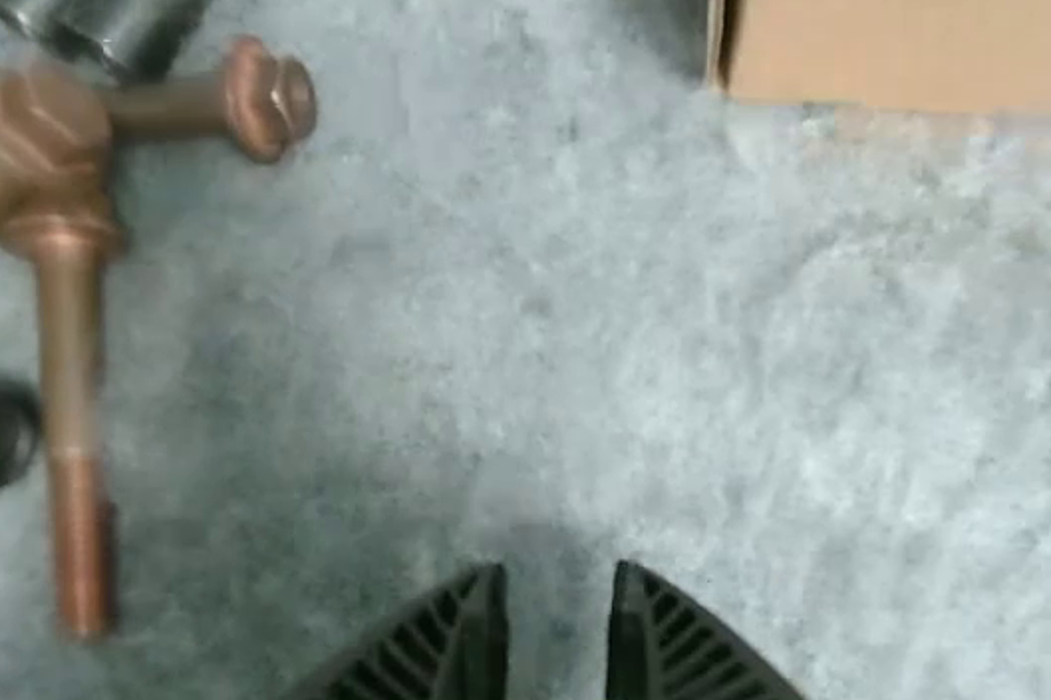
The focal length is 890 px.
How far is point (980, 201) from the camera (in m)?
0.145
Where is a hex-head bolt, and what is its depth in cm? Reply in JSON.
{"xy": [38, 124], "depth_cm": 13.5}
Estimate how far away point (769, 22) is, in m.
0.131
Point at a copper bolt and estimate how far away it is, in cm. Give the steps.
Location: (259, 100)
Edges: (156, 138), (311, 78)
Size in pixels = √((311 − 156)² + (138 − 78)²) = 166 px
Real size ≈ 2.9 cm
Depth = focal length × real size ÷ size in pixels = 890 × 2.9 ÷ 166 = 15.5 cm
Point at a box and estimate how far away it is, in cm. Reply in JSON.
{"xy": [992, 30], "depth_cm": 12.7}
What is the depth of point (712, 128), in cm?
15.0
